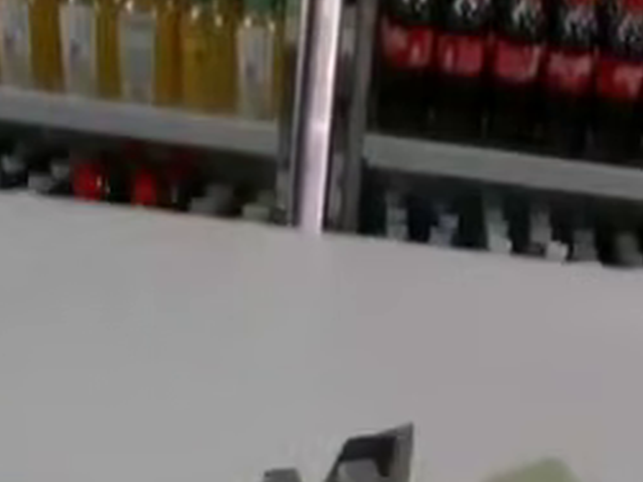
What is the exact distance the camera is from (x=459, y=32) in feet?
3.572

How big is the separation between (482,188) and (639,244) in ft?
0.887

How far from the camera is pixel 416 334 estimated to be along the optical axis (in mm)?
487

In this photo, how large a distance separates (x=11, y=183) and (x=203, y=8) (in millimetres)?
392

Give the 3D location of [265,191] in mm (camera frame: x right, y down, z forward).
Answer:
(-78, -75, 1349)

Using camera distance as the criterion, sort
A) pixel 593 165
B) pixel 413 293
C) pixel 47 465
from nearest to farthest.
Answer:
1. pixel 47 465
2. pixel 413 293
3. pixel 593 165

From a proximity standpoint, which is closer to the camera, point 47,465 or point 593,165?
point 47,465

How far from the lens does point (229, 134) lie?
1142 millimetres

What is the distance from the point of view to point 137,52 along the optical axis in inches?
45.30

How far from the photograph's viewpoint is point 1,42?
1.175 meters

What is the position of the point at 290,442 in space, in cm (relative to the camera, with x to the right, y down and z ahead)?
(-1.2, 9.0, 39.0)

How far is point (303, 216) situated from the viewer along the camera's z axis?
104.0 centimetres

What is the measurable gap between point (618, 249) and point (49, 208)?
2.908 ft

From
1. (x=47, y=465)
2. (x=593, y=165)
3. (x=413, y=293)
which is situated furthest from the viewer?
(x=593, y=165)

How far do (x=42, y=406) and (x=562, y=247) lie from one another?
0.874m

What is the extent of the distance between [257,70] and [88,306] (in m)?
0.692

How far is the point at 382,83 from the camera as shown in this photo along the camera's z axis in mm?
1121

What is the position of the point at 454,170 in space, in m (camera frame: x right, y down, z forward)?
(0.177, -0.093, 1.114)

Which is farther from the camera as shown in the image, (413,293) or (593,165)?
(593,165)

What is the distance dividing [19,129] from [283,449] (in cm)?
117.0

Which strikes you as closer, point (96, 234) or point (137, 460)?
point (137, 460)

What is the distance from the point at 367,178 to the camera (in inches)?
52.68

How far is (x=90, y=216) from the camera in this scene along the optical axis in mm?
608
